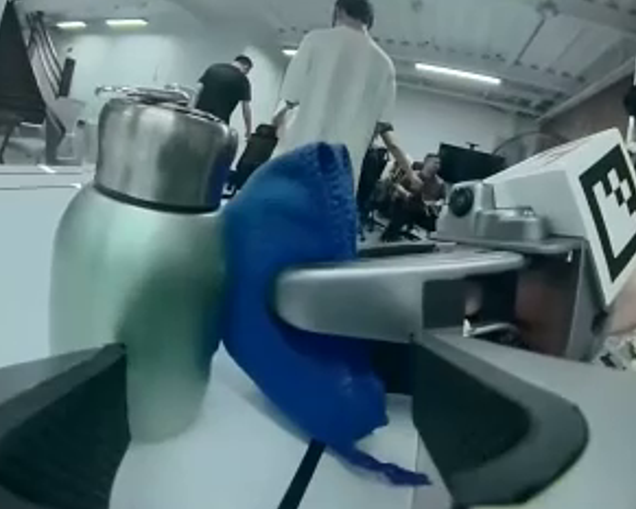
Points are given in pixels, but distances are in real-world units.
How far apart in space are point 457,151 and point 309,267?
5434 millimetres

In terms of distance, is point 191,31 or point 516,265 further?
point 191,31

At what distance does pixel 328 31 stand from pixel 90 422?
139.6cm

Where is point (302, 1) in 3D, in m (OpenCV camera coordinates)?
(-0.102, -3.034, 3.223)

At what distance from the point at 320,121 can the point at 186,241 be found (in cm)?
116.0

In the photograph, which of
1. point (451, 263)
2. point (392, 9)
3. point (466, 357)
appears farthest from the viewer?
point (392, 9)

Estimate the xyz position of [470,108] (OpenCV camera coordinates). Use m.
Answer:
(2.465, -2.173, 4.661)

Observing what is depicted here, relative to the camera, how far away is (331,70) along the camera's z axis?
1111 mm

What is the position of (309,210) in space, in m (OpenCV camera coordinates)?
(-0.003, -0.018, 0.137)

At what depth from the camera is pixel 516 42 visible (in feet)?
10.075

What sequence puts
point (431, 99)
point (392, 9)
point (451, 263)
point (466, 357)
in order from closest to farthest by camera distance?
point (466, 357) → point (451, 263) → point (392, 9) → point (431, 99)

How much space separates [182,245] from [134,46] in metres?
5.701

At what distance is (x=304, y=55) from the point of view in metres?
1.122

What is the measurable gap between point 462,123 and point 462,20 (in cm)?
195.7

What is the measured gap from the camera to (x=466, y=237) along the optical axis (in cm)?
17.9

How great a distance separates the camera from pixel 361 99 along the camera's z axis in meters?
1.176

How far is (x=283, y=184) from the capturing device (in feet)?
0.452

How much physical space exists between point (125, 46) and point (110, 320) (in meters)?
5.811

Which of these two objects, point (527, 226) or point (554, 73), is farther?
point (554, 73)

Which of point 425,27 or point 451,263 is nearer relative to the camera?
point 451,263

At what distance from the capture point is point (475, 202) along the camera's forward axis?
0.177 metres

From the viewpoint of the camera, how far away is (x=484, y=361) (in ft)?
0.265

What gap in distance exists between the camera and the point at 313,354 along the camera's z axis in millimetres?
137
